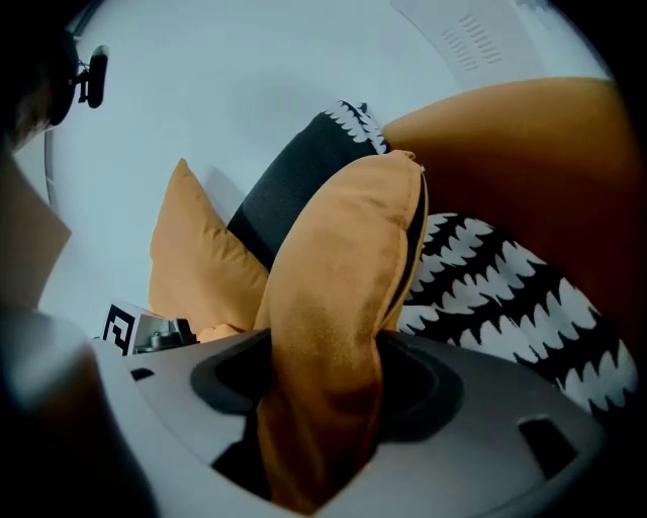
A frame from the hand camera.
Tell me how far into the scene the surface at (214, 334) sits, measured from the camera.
Close to 31.7 cm.
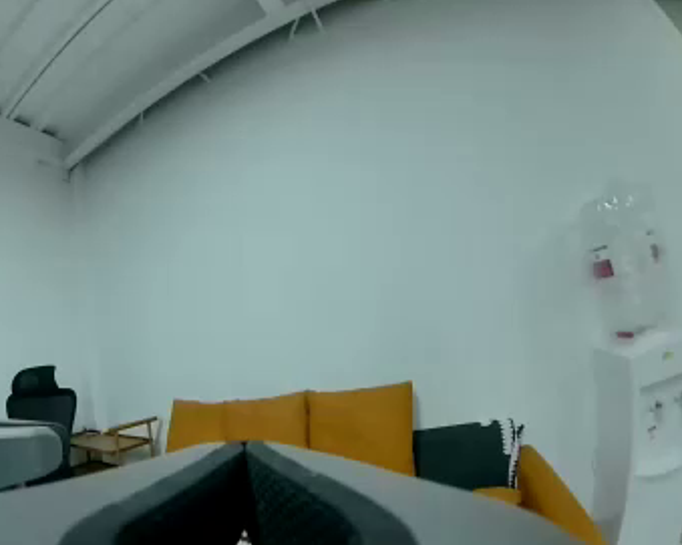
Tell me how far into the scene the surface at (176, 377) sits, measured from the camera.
Close to 138.0 cm.
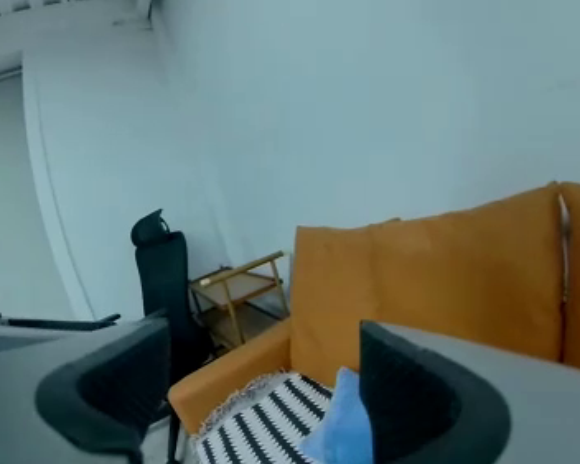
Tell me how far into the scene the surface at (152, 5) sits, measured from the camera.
Close to 125.5 cm.
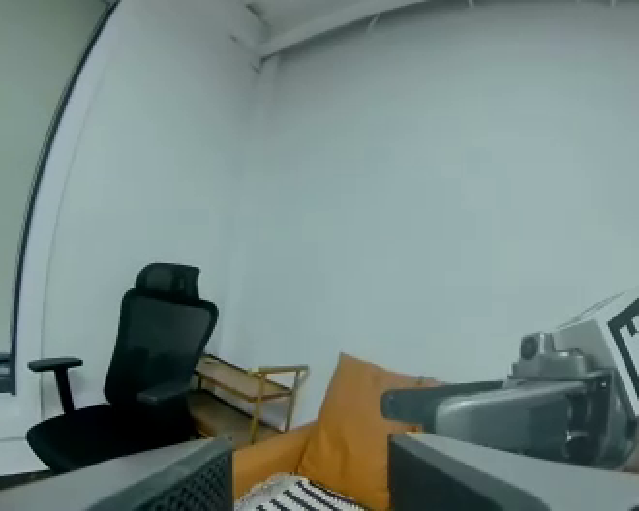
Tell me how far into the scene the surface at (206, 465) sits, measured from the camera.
Close to 6.6 cm.
